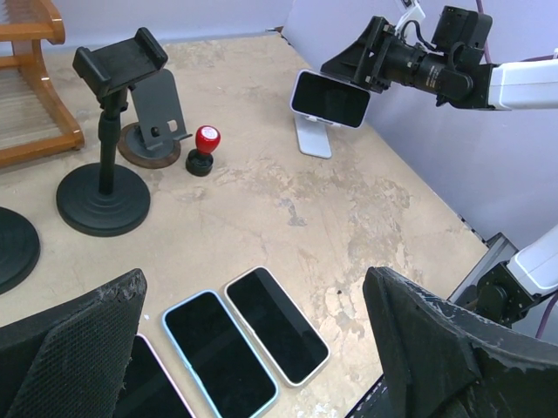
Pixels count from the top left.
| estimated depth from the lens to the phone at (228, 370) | 16 inches. |
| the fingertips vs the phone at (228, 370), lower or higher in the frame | Higher. |
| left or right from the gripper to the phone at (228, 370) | Left. |
